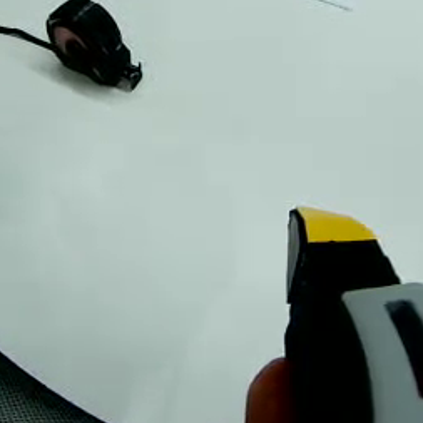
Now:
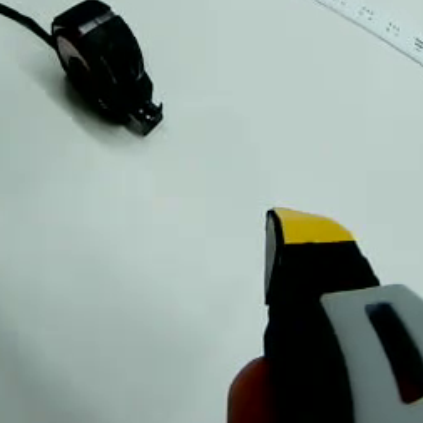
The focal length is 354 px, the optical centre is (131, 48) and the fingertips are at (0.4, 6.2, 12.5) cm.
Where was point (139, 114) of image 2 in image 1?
[125, 74]
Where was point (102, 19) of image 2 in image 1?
[87, 7]
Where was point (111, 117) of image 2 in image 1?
[104, 82]
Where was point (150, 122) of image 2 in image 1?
[135, 79]
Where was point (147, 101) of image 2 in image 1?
[128, 64]
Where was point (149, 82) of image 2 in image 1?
[127, 50]
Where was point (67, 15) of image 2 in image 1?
[60, 10]
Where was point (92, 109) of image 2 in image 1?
[88, 78]
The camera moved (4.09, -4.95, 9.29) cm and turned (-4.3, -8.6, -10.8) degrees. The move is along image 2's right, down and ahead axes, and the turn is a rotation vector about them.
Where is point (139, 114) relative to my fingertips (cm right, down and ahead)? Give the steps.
Same point in image 1: (125, 74)
Lens distortion: small
With the camera's turn undone = (125, 74) rotated by (4.3, 8.6, 10.8) degrees = (176, 51)
Parallax in y = 51 − 114 = -63 px
Pixels from centre = 51 − 48 = 3 px
Depth = (focal length × move down − pixels from centre × move ahead) ÷ parallax = (354 × (-4.95) − 3 × 9.29) ÷ (-63) = (-1752.3 − 27.87) ÷ (-63) = -1780.17 ÷ (-63) = 28.3 cm
Right of the camera = (x − centre x) × depth ÷ focal length = (139 − 131) × 28.3 ÷ 354 = 0.6 cm
Down from the camera = (y − centre y) × depth ÷ focal length = (114 − 48) × 28.3 ÷ 354 = 5.3 cm
Offset = (right, down, depth) − fingertips = (0.6, 5.3, 28.3) − (0.4, 6.2, 12.5) = (0.2, -0.9, 15.8) cm
Between the fingers? no
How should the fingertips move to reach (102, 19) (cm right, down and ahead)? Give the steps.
Same point in image 1: (87, 7)
Lens distortion: small
With the camera's turn undone = (87, 7) rotated by (4.3, 8.6, 10.8) degrees = (151, -22)
Parallax in x = 151 − 102 = 49 px
Pixels from centre = 151 − 131 = 20 px
Depth = (focal length × move right − pixels from centre × move ahead) ÷ parallax = (354 × 4.09 − 20 × 9.29) ÷ 49 = (1447.86 − 185.8) ÷ 49 = 1262.06 ÷ 49 = 25.8 cm
Right of the camera = (x − centre x) × depth ÷ focal length = (102 − 131) × 25.8 ÷ 354 = -2.1 cm
Down from the camera = (y − centre y) × depth ÷ focal length = (19 − 48) × 25.8 ÷ 354 = -2.1 cm
Offset = (right, down, depth) − fingertips = (-2.1, -2.1, 25.8) − (0.4, 6.2, 12.5) = (-2.5, -8.3, 13.3) cm
Between the fingers? no
